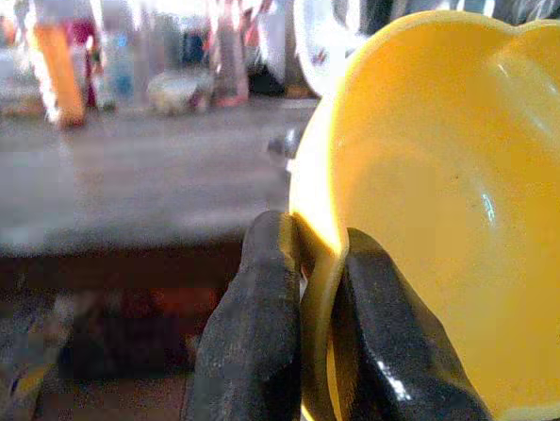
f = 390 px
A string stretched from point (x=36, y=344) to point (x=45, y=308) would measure 3.3 inches.
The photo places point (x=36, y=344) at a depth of 35.2 inches.
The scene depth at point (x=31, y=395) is 33.4 inches.
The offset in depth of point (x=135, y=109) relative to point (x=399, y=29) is 25.0 inches.
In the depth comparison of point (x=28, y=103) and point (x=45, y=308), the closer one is point (x=28, y=103).
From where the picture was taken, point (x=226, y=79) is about 30.6 inches away.
